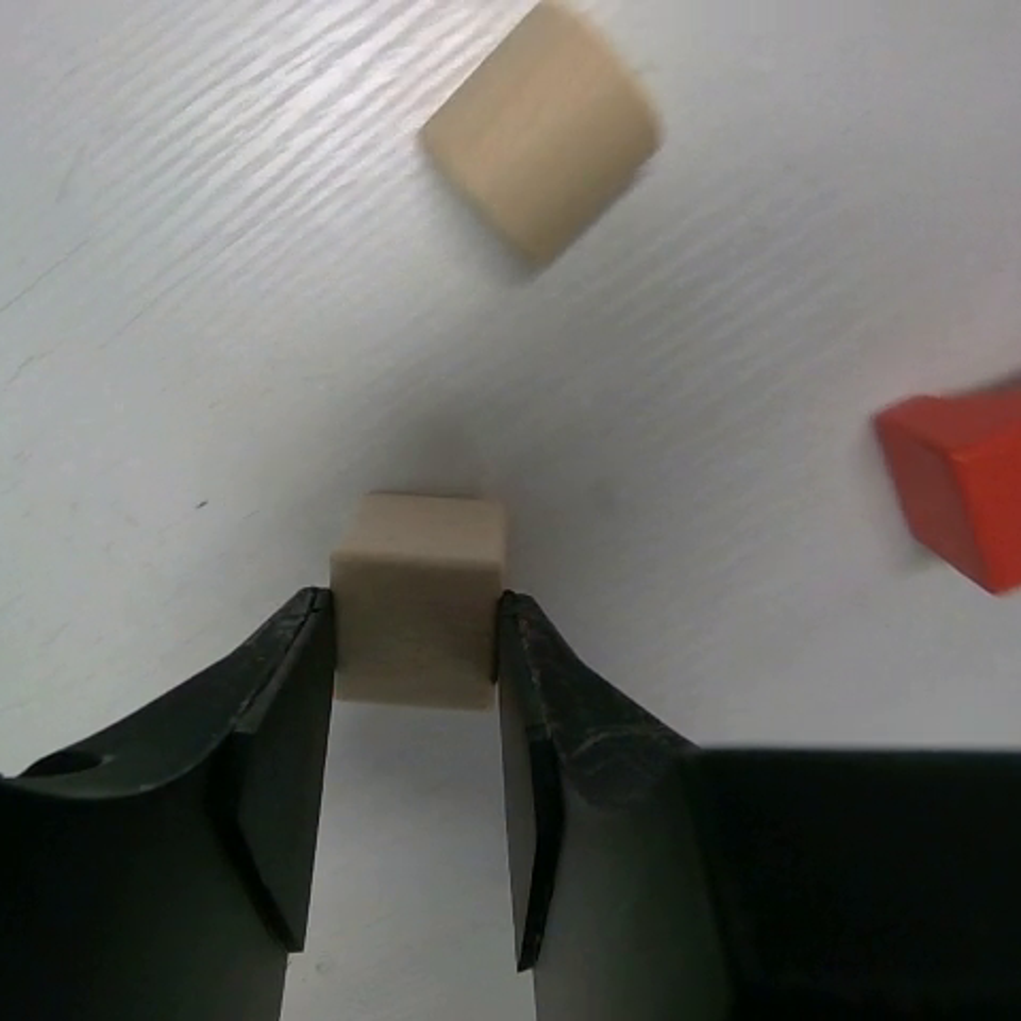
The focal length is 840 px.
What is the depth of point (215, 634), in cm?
18.2
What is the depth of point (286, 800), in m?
0.114
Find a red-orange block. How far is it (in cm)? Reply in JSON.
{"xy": [1019, 479], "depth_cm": 13.5}
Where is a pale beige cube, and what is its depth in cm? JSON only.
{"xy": [417, 564], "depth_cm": 13.9}
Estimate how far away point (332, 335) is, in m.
0.159
